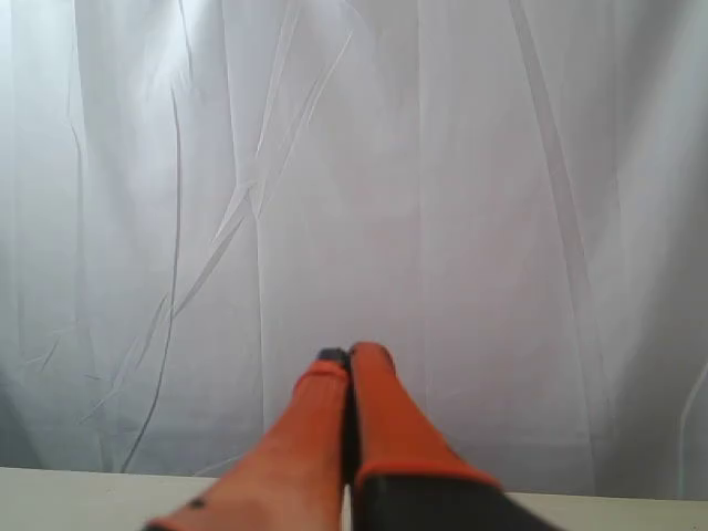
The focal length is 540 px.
What's the distance from my viewpoint to the spot at pixel (363,187)? Use a full sentence.
Answer: Seen from the camera, the spot at pixel (363,187) lies at a depth of 79.2 cm.
Do you think the spot at pixel (66,481) or the spot at pixel (86,443) is closer to the camera? Use a full sentence.
Answer: Looking at the spot at pixel (66,481) and the spot at pixel (86,443), what sits nearer the lens is the spot at pixel (66,481).
For this image, determine the depth of the spot at pixel (471,446). Use a full sentence.
Answer: Relative to the camera, the spot at pixel (471,446) sits at a depth of 79.8 cm.
Please tell me the depth of the spot at pixel (218,48) as seen from the camera. Use a full sentence.
Answer: The estimated depth of the spot at pixel (218,48) from the camera is 78.8 cm.
